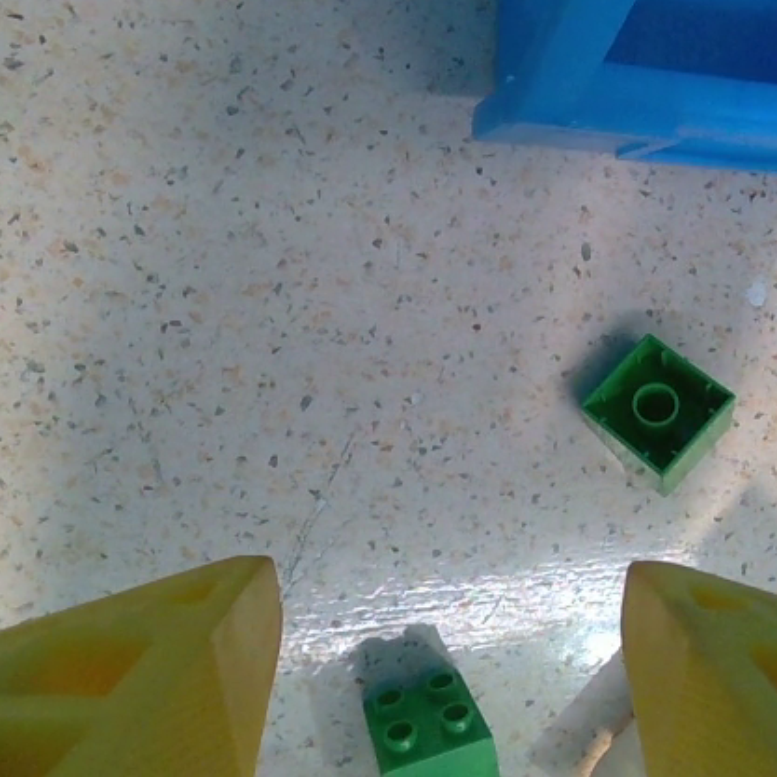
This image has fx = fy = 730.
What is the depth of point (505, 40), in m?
0.200
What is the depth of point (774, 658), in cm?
6.9
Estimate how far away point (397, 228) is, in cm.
20.6
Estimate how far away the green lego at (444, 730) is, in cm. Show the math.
Real size ≈ 3.0 cm
Endpoints: (377, 750), (483, 720)
Size in pixels = sqrt((483 - 377)^2 + (750 - 720)^2) = 110 px
Distance = focal length * real size / size in pixels = 730 * 3.0 / 110 = 19.9 cm
